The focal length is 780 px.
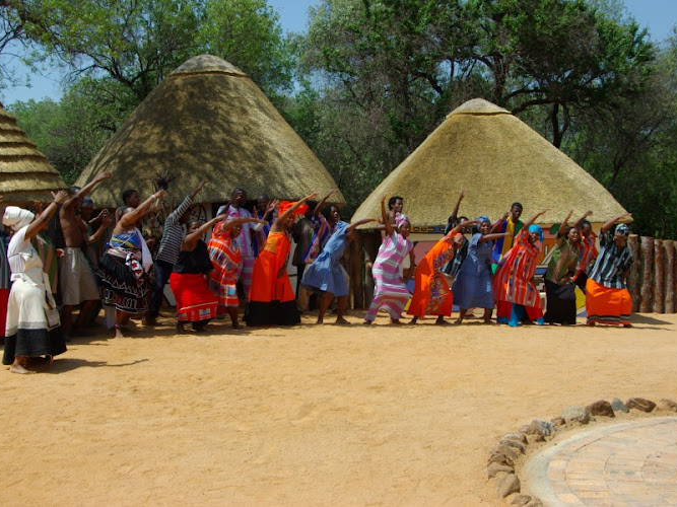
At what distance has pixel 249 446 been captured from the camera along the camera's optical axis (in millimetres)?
5322

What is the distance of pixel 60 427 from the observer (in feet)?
18.5

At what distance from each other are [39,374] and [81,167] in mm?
18547

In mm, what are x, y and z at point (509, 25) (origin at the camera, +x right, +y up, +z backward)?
(4396, 5877, -20190)

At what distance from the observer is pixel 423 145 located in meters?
15.6

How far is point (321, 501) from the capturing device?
4.46 metres

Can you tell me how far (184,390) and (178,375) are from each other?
1.78 ft

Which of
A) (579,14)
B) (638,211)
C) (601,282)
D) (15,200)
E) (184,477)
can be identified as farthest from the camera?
(638,211)

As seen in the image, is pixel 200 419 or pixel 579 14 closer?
pixel 200 419

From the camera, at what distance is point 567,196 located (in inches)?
557

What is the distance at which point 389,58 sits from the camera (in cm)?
2096

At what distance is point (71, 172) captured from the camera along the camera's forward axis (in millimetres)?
24838

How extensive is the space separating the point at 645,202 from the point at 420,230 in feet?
40.4

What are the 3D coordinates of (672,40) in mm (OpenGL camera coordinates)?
(11600, 7424, -27302)

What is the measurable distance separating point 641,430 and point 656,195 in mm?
19677

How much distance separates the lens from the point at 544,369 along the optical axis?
25.3ft

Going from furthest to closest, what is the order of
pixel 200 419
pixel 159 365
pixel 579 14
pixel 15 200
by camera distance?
pixel 579 14 > pixel 15 200 > pixel 159 365 > pixel 200 419

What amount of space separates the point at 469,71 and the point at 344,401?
16895 mm

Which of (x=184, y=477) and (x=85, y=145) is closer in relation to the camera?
(x=184, y=477)

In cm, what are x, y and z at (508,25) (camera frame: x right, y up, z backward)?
(438, 589, -2022)

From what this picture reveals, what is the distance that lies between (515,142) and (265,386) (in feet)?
32.7

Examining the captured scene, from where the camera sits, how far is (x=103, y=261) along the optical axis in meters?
9.05

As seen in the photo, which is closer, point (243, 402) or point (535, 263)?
point (243, 402)
